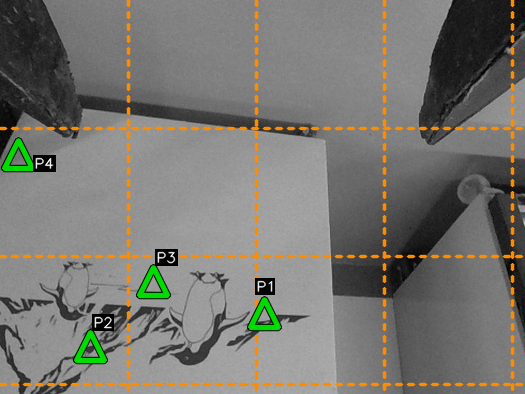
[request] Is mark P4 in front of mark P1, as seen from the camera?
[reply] no
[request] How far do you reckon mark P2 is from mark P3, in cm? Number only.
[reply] 10.2
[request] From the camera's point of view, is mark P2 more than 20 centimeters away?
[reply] yes
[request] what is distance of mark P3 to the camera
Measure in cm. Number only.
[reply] 54.7
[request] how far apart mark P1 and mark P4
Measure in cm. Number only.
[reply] 41.8
